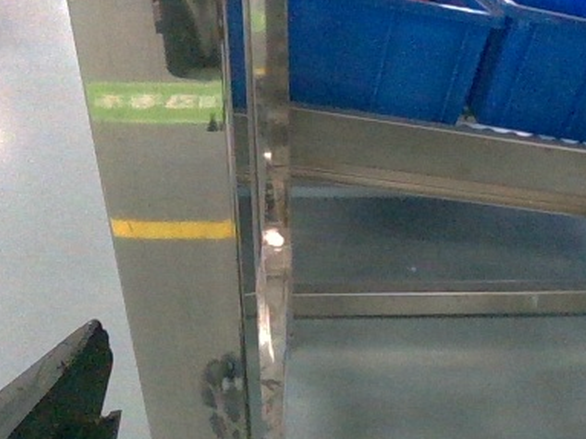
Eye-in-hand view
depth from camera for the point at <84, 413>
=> It's about 0.091m away.
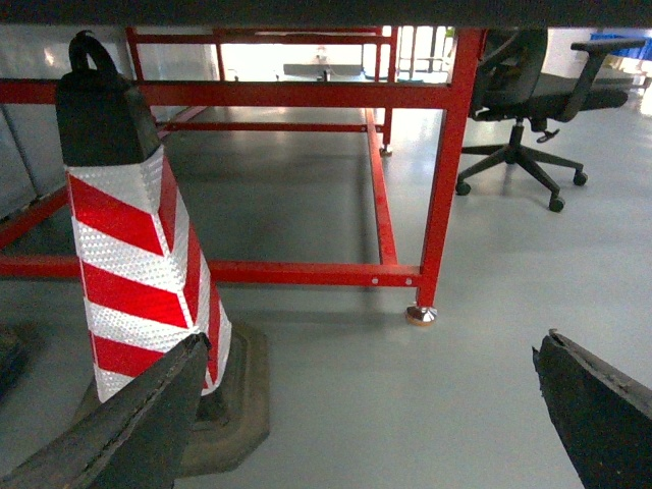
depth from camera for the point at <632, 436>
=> It's about 0.070m away.
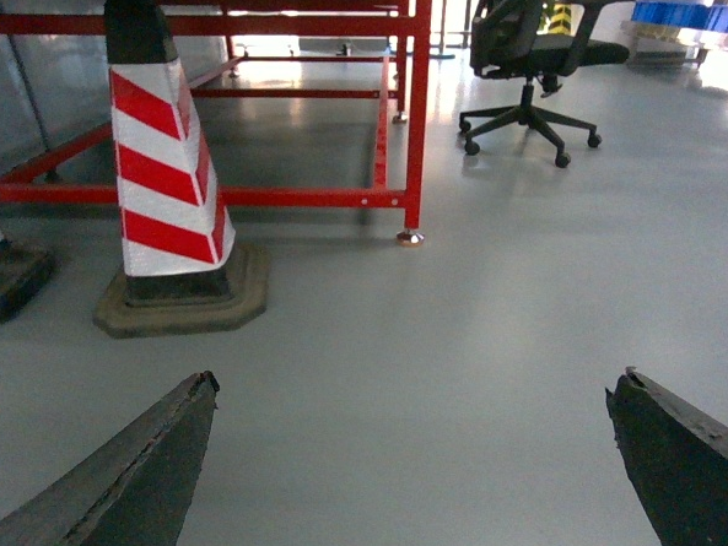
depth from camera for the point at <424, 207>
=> It's about 1.603m away.
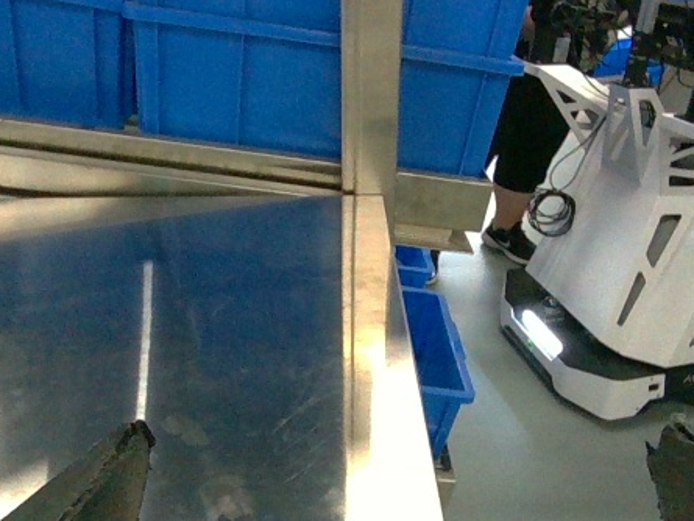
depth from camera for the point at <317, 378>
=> It's about 0.448m away.
